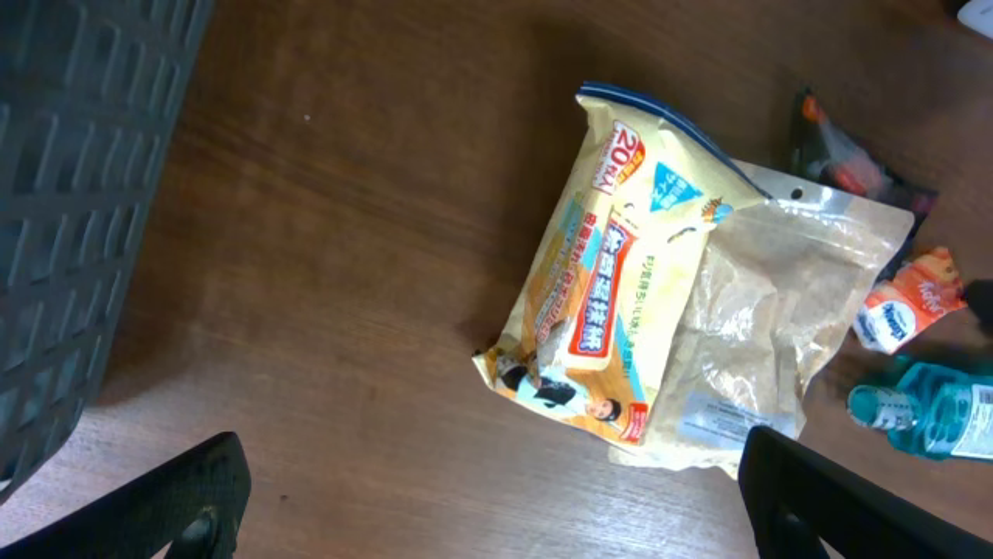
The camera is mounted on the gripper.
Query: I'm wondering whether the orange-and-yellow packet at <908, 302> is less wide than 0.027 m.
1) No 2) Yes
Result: 1
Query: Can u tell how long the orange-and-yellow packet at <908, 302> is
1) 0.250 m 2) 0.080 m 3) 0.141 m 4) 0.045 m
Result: 2
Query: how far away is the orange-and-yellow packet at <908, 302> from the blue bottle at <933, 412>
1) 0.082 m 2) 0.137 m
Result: 1
